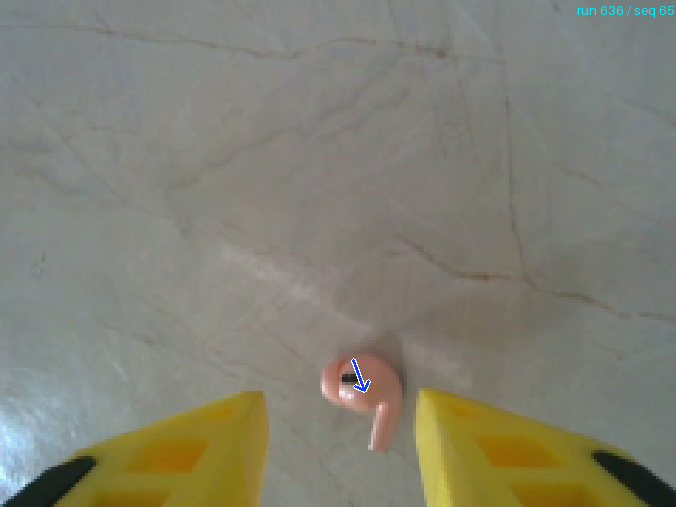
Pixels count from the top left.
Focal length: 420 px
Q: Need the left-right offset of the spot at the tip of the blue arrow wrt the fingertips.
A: About 0.7 cm right, I think.
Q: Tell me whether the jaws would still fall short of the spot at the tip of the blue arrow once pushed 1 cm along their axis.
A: Yep
